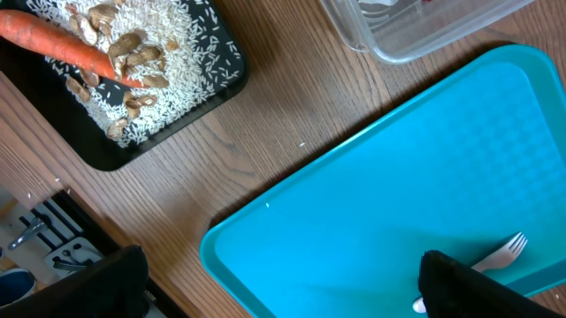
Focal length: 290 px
(1) Straight-line distance, gripper fingertips to the black tray at (24, 66)? Answer in a sentence.
Solution: Measured from the fingertips, the black tray at (24, 66) is 33.0 cm away.
(2) How far left or right should I steer the arm to line up with the carrot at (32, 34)? Answer in a sentence.
Solution: The left/right gap between the gripper fingers and the carrot measures 21.8 cm left.
(3) how far do I still have to push forward to be even with the carrot
Answer in a sentence.
Solution: Moving straight along its axis, the tool tip reaches the level of the carrot after 19.7 cm.
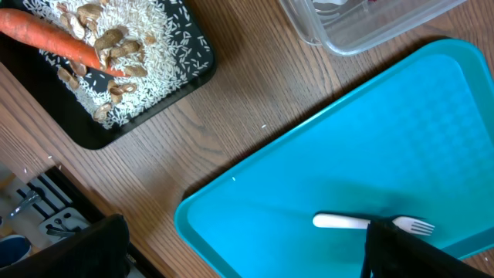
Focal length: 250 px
(4) Straight-line distance, gripper fingertips to the pale fork? Answer in a sentence.
Solution: Measured from the fingertips, the pale fork is 28.2 cm away.
(5) How far left or right should I steer the arm to line up with the black tray at (21, 58)? Answer in a sentence.
Solution: The left/right gap between the gripper fingers and the black tray at (21, 58) measures 24.9 cm left.
(6) how far do I still have to push forward to be even with the carrot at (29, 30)
Answer in a sentence.
Solution: Moving straight along its axis, the tool tip reaches the level of the carrot after 19.8 cm.
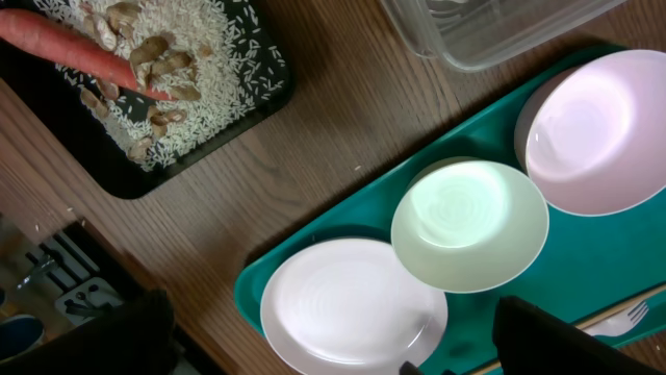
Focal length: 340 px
(7) Straight-line distance, gripper fingertips to the carrot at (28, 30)? Answer in a sentence.
Solution: Measured from the fingertips, the carrot is 30.9 cm away.
(8) How far left or right should I steer the arm to line up with the black tray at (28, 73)? Answer in a sentence.
Solution: The left/right gap between the gripper fingers and the black tray measures 24.8 cm left.
(9) how far do I still have to push forward to be even with the black tray
Answer in a sentence.
Solution: Moving straight along its axis, the tool tip reaches the level of the black tray after 21.4 cm.
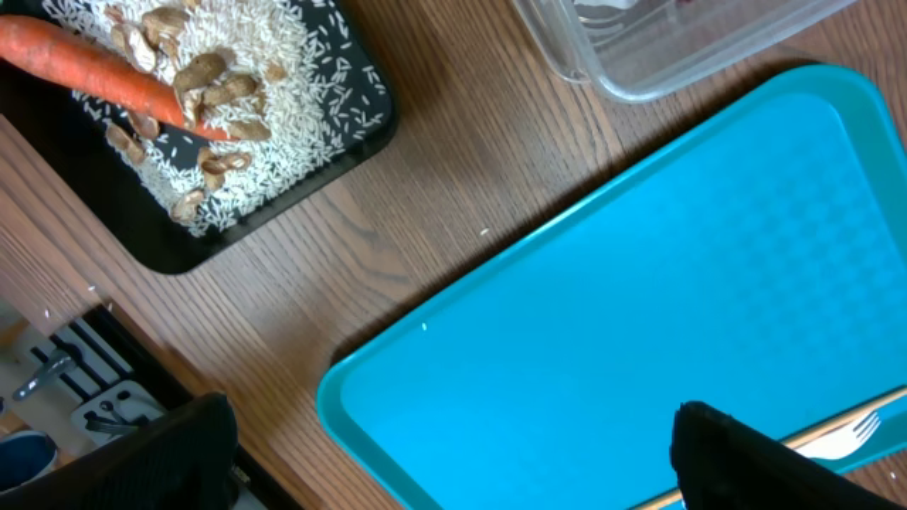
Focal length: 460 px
(10) Straight-line distance, gripper fingertips to the black tray at (38, 106)? Answer in a sentence.
Solution: Measured from the fingertips, the black tray at (38, 106) is 33.0 cm away.
(11) How far left or right should I steer the arm to line up with the carrot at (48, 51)? Answer in a sentence.
Solution: The left/right gap between the gripper fingers and the carrot measures 21.8 cm left.
(12) how far do I still have to push forward to be even with the fork at (842, 441)
Answer in a sentence.
Solution: Moving straight along its axis, the tool tip reaches the level of the fork at (842, 441) after 18.2 cm.
